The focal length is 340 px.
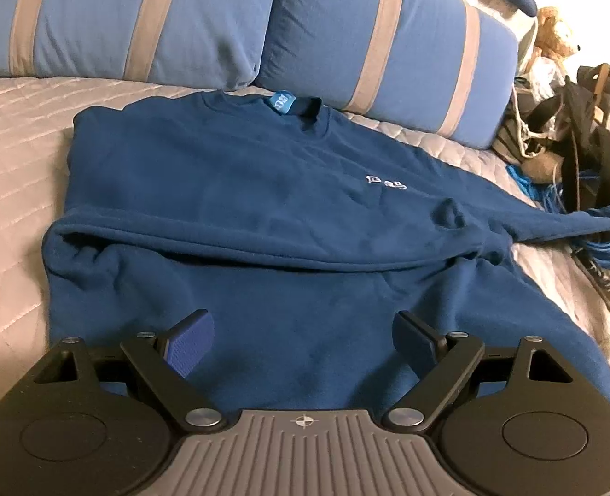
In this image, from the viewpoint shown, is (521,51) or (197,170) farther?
(521,51)

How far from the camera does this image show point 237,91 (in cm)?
49.2

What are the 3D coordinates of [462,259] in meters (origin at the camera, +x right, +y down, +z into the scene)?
(0.153, 0.012, 0.308)

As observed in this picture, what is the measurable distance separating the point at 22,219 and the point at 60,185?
2.10 inches

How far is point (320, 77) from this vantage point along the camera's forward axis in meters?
0.52

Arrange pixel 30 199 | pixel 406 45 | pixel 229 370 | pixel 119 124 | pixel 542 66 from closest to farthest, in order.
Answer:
1. pixel 229 370
2. pixel 30 199
3. pixel 119 124
4. pixel 406 45
5. pixel 542 66

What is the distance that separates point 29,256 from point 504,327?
1.225ft

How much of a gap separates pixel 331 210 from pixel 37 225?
9.97 inches

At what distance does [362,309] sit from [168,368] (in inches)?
7.03

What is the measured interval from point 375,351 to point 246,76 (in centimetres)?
44.1

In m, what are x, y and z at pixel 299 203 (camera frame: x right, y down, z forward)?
(-0.004, -0.038, 0.298)

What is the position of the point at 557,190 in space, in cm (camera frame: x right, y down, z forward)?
(56.4, -12.5, 60.7)

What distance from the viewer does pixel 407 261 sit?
284 mm

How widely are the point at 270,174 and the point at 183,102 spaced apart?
166 mm

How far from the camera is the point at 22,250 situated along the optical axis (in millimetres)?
184

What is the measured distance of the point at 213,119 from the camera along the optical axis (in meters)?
0.35

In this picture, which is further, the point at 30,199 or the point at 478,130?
the point at 478,130

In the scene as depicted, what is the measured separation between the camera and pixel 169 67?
42.4 cm

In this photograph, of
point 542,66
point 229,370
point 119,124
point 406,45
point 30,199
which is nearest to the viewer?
point 229,370

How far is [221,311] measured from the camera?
0.20 metres

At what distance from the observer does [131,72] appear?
0.41 meters

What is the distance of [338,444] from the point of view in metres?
0.05

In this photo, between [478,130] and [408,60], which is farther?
[478,130]
